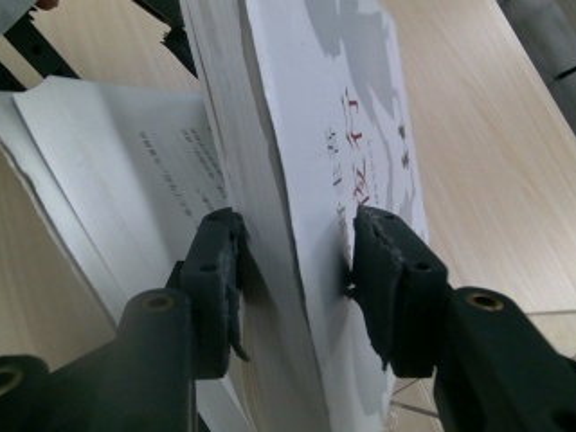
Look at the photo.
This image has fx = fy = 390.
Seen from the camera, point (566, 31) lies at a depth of 175cm.
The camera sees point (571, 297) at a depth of 35cm.
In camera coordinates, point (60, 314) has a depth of 21cm.
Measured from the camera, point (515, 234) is 35cm away.
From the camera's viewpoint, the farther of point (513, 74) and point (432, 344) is point (513, 74).
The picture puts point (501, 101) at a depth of 40cm.
